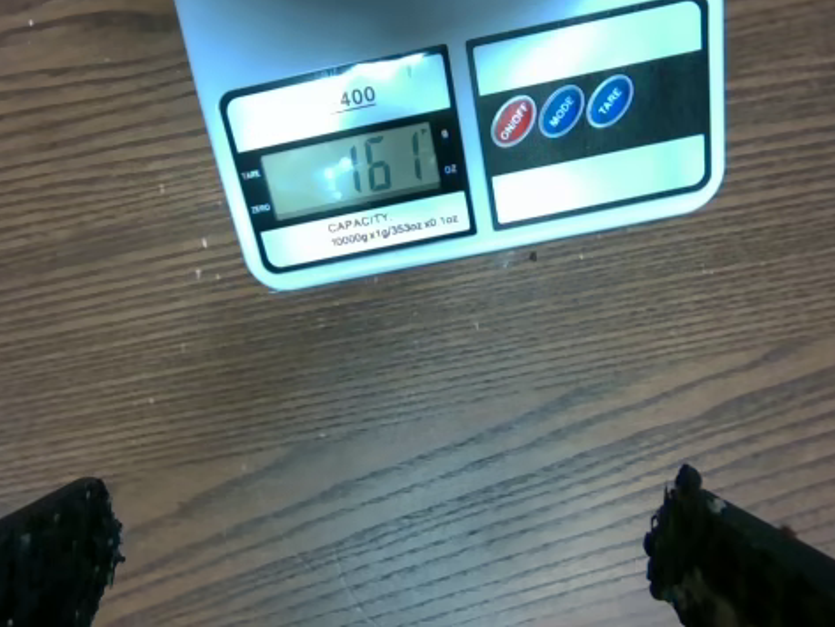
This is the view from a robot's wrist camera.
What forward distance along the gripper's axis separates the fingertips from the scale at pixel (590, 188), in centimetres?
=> 10.4 centimetres.
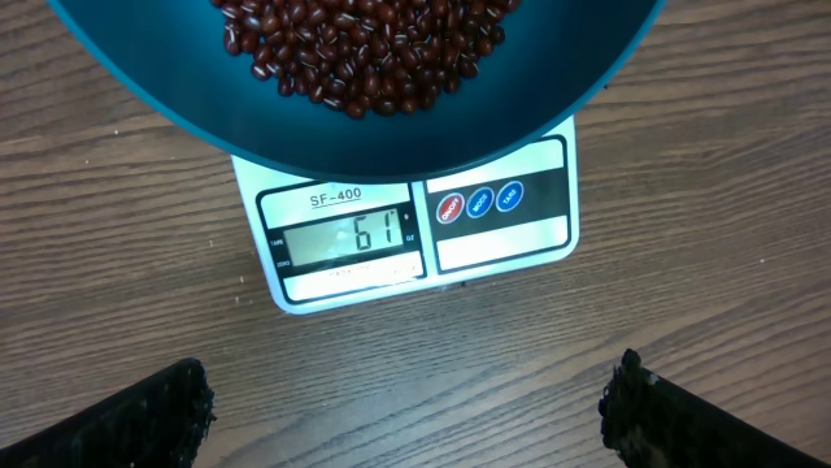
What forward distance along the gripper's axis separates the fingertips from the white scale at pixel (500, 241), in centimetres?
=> 11.2 centimetres.
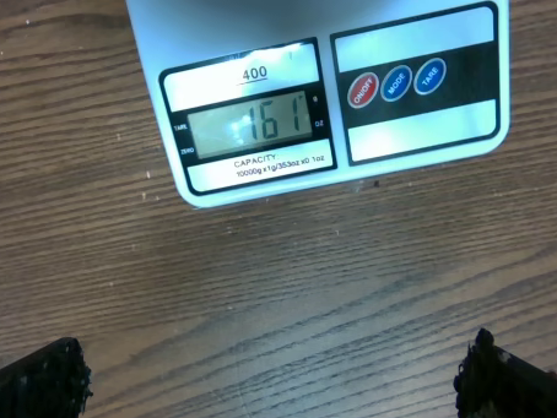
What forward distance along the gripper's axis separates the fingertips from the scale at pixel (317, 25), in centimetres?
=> 11.0 centimetres.
